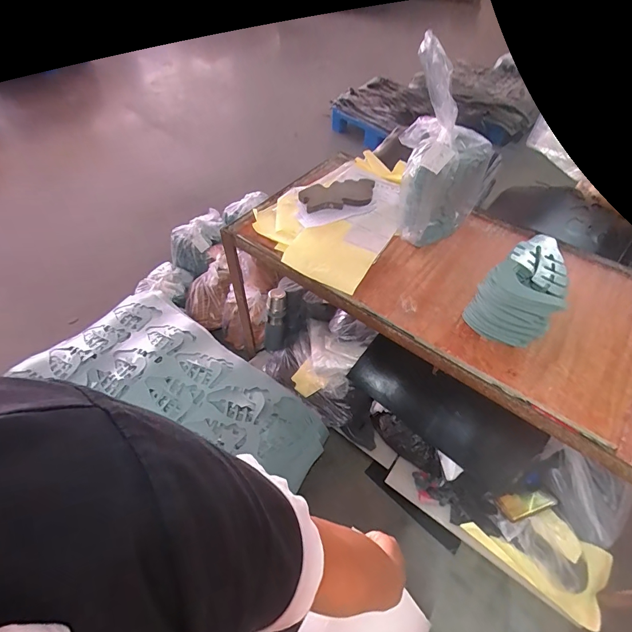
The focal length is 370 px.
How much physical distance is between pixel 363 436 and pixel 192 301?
37.43 inches

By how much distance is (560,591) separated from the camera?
35.82 inches

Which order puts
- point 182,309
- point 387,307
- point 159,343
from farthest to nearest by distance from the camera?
point 182,309, point 159,343, point 387,307

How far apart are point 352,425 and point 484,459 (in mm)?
390

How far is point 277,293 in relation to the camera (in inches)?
49.21

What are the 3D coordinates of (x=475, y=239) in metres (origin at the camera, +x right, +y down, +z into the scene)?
(0.409, -0.198, 0.956)

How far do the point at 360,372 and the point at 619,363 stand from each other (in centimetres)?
63.2

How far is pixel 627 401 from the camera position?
2.234 feet

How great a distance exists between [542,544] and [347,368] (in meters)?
0.672

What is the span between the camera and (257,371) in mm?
1253

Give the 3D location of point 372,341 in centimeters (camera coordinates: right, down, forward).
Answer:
(17.6, 7.9, 116.2)

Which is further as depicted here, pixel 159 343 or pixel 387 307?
pixel 159 343

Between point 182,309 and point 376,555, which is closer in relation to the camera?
point 376,555

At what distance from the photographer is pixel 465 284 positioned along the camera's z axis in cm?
85.6

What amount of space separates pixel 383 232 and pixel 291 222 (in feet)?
0.784

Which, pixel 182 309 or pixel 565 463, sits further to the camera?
pixel 182 309

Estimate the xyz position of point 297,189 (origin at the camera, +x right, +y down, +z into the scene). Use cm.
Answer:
(-5.1, -34.6, 101.8)

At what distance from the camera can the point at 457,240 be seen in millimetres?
953

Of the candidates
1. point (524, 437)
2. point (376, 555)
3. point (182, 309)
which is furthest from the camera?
point (182, 309)

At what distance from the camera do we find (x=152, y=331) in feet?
4.385

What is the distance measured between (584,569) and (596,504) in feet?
0.576

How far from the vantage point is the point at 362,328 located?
1192mm

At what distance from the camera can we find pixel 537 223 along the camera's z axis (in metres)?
1.664
